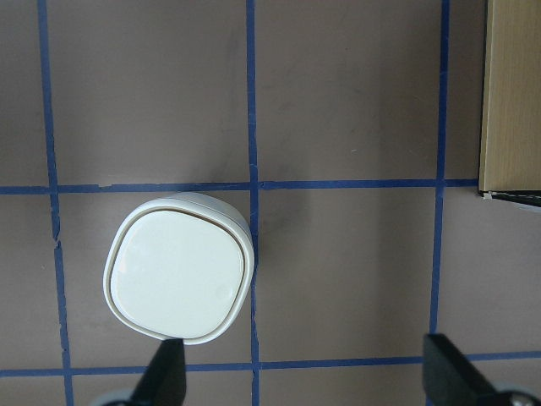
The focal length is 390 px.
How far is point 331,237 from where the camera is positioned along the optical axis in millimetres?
501

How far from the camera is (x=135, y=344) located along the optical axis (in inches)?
19.99

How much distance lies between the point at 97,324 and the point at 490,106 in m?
0.563

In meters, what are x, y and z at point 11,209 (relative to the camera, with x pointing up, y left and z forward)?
(-0.011, 0.323, 0.476)

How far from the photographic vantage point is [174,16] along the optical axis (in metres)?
0.455

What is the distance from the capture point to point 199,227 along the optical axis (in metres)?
0.351

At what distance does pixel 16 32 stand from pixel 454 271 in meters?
0.612

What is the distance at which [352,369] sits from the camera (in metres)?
0.526

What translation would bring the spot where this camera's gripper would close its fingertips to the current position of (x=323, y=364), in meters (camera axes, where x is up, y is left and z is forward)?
(-0.159, -0.053, 0.363)

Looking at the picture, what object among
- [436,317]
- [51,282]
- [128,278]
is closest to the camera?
[128,278]

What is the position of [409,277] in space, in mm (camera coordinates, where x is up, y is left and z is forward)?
(-100, -176, 513)

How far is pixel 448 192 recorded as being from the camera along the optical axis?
1.641 feet

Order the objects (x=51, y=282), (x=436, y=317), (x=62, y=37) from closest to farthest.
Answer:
(x=62, y=37), (x=51, y=282), (x=436, y=317)

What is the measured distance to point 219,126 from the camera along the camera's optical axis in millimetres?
476

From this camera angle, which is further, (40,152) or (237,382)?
(237,382)

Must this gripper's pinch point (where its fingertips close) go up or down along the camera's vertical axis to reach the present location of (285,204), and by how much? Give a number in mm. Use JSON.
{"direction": "up", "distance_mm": 55}

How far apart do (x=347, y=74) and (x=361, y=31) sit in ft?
0.173

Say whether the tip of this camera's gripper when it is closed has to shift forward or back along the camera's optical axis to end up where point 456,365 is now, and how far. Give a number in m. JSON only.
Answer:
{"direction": "back", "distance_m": 0.039}

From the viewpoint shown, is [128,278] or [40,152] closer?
[128,278]

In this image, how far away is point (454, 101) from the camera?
19.10 inches

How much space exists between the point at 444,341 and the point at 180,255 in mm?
262

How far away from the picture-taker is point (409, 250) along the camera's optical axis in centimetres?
50.8

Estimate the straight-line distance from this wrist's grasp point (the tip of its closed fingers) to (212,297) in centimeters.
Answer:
21.6

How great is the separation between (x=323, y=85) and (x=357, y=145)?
8.5 cm

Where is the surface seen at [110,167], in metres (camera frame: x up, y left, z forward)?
(0.040, 0.201, 0.476)

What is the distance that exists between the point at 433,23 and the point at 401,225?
25.0 centimetres

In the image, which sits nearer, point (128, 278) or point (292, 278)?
point (128, 278)
